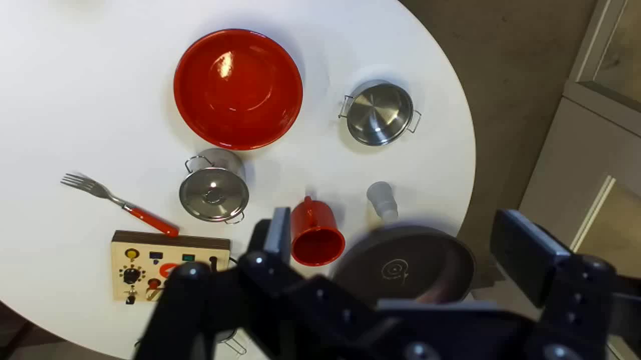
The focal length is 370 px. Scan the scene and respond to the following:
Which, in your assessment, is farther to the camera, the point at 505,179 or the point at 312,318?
the point at 505,179

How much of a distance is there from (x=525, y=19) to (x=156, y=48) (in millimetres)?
1330

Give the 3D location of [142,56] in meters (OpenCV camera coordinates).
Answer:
(-0.233, -0.162, 0.480)

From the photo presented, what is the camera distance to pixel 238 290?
0.366 feet

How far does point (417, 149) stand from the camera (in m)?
0.634

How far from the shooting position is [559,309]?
89mm

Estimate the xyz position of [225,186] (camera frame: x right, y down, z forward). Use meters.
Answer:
(-0.140, 0.009, 0.536)

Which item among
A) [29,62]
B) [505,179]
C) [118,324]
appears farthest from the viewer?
[505,179]

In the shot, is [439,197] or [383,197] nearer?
[383,197]

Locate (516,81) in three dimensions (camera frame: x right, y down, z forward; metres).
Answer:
(0.771, -0.392, 1.449)

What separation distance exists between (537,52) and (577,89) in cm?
23.2

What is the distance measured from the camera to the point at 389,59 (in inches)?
21.15

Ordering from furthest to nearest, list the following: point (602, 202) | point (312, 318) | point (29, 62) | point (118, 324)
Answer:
point (602, 202)
point (118, 324)
point (29, 62)
point (312, 318)

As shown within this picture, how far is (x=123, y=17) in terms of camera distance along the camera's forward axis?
451 millimetres

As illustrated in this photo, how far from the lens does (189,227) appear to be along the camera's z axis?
0.652 meters

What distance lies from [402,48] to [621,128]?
118.7 cm

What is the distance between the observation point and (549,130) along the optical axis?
1596 mm

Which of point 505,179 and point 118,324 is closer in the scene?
point 118,324

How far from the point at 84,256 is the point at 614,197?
1.669 metres

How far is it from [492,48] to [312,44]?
1.109 m

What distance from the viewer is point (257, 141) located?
0.516 meters

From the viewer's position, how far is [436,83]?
0.572m

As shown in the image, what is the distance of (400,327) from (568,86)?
1.767 metres
